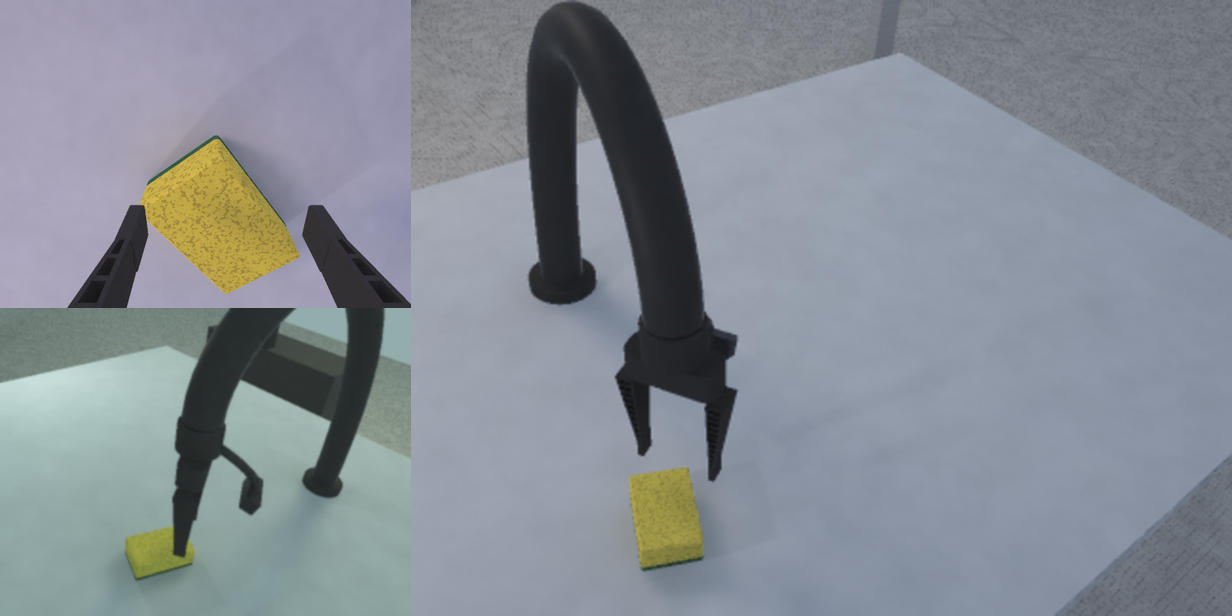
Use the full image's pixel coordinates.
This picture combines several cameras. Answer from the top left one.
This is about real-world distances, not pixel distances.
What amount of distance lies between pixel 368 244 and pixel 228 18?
0.708 feet

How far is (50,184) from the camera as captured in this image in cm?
17.9

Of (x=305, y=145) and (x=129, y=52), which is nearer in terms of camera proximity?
(x=129, y=52)

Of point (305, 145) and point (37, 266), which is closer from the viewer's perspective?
point (305, 145)

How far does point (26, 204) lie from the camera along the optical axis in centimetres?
18.6

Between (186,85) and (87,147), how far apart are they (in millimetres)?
80

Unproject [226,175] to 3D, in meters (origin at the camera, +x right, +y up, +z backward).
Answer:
(0.012, -0.013, -0.139)

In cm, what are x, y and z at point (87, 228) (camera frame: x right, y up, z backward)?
(-9.6, -6.0, -19.7)

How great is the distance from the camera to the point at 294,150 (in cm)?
17.2

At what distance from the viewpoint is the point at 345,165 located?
178mm

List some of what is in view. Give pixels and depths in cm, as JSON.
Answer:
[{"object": "sponge", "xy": [218, 217], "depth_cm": 15.1}]

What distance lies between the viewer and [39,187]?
18.0 centimetres

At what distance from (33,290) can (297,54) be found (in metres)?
0.297

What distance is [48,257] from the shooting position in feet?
0.686

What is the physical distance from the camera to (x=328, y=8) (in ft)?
0.446

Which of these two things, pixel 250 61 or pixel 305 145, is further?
pixel 305 145

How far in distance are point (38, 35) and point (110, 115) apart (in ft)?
0.189

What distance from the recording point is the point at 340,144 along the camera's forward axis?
17.1 centimetres
